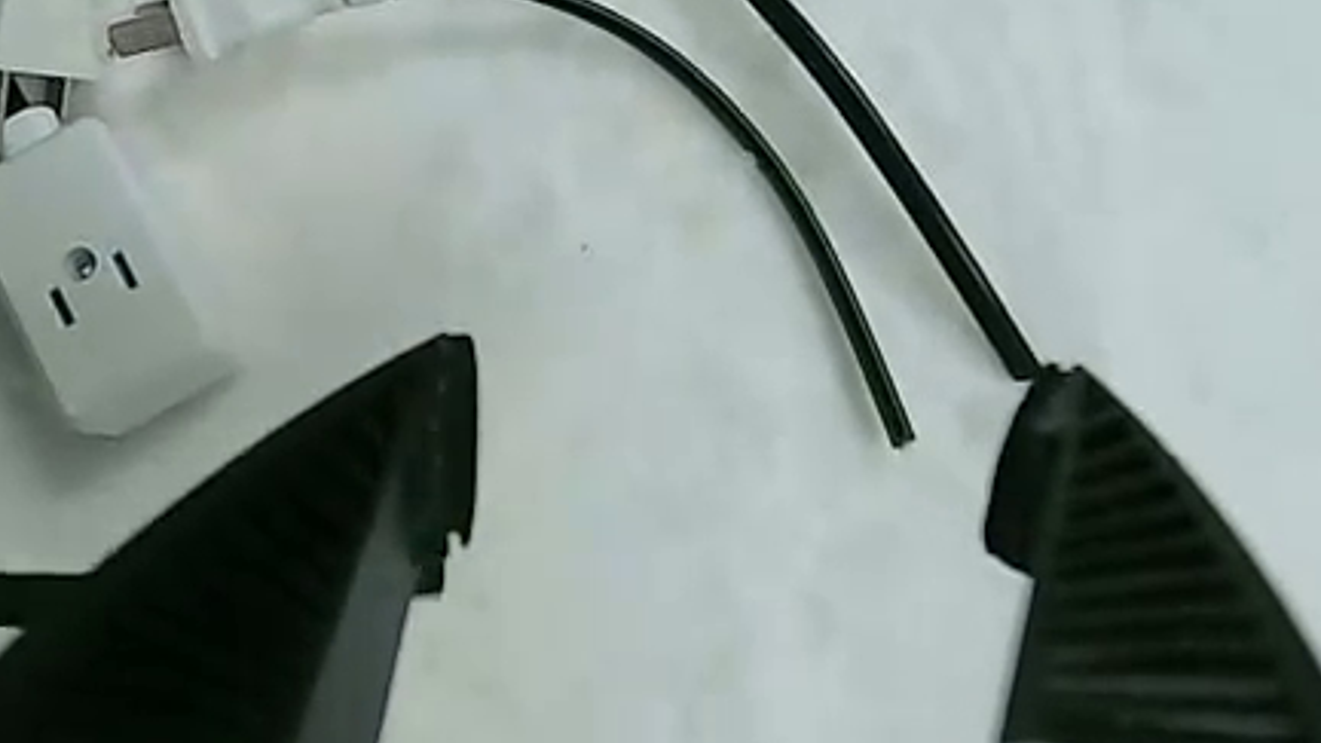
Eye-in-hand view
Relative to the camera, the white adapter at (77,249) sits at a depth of 23.1 cm.
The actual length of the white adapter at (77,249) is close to 5.7 cm.
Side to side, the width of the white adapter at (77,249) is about 2.8 cm.
